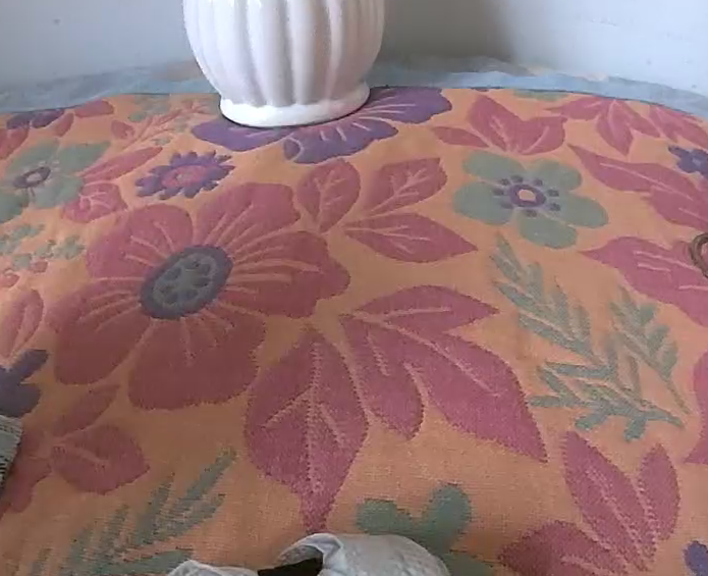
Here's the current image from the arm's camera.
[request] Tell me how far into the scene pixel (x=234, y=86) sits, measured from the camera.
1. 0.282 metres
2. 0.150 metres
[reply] 1
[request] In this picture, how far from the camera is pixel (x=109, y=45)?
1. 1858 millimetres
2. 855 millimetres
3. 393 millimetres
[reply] 3
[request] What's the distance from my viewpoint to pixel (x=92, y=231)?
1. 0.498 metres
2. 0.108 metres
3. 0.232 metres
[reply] 3
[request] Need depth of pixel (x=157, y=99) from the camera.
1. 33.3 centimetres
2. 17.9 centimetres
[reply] 1
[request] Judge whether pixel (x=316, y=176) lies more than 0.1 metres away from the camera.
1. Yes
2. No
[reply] 1
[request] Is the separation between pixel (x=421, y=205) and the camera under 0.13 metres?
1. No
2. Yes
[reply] 1
